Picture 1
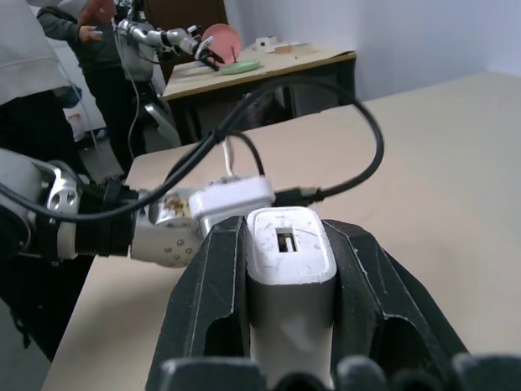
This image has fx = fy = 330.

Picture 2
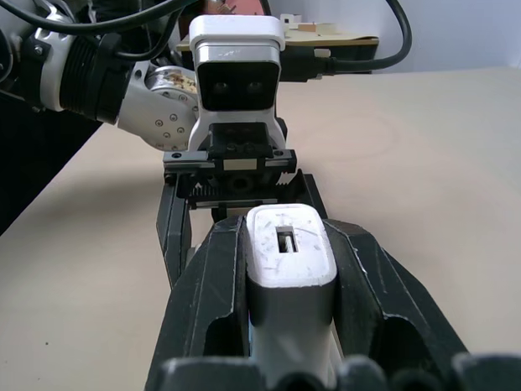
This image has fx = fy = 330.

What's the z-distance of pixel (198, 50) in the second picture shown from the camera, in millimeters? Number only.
156
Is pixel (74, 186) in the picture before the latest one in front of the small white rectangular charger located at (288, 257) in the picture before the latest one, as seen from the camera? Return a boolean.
False
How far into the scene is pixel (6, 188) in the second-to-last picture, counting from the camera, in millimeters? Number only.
212
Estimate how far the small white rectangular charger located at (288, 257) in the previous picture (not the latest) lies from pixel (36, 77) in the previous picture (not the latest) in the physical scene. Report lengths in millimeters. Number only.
850
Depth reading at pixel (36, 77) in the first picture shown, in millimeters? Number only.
713
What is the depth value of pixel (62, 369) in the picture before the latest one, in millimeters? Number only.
257
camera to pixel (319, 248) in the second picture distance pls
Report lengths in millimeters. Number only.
82
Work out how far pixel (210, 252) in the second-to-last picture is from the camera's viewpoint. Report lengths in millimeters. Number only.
73
